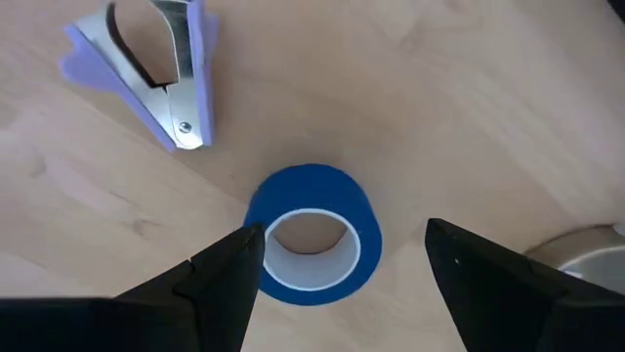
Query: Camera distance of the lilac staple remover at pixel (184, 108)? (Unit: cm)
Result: 11.8
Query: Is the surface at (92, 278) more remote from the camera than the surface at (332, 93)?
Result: Yes.
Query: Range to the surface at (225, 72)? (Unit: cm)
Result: 12.8
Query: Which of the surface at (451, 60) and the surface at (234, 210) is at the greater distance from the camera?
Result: surface at (234, 210)
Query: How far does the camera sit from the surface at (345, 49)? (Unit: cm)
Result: 12.6
